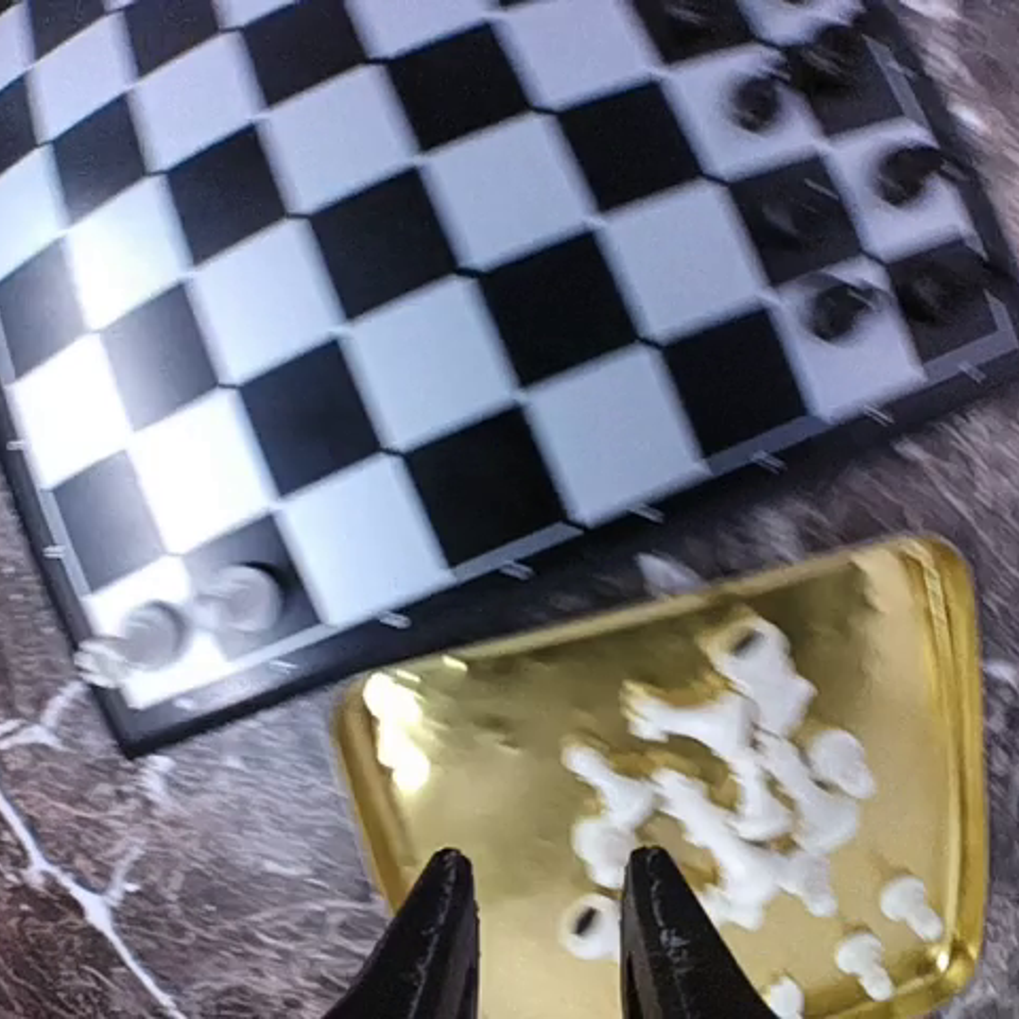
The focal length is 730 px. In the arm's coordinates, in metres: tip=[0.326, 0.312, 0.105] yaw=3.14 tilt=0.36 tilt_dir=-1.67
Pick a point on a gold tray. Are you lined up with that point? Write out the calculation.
Gold tray: at (875, 616)
Where the gripper would land: (538, 682)
Offset right in the picture ≈ 0.093 m
Offset up in the picture ≈ 0.014 m
Picture right, in the arm's axes = (cos(yaw), sin(yaw)) = (cos(3.14), sin(3.14)) = (-1.000, 0.002)
Picture up, in the arm's axes = (-sin(yaw), cos(yaw)) = (-0.002, -1.000)
Move = offset right × picture right + offset up × picture up = 0.093 × (-1.000, 0.002) + 0.014 × (-0.002, -1.000) = (-0.093, -0.014) m
Goal = tip + move = (0.326, 0.312) + (-0.093, -0.014) = (0.233, 0.298) m
Distance to move = √((-0.093)² + (-0.014)²) = 0.094 m
Lined up (within 0.02 m)? 0.094 ≥ 0.02, so no
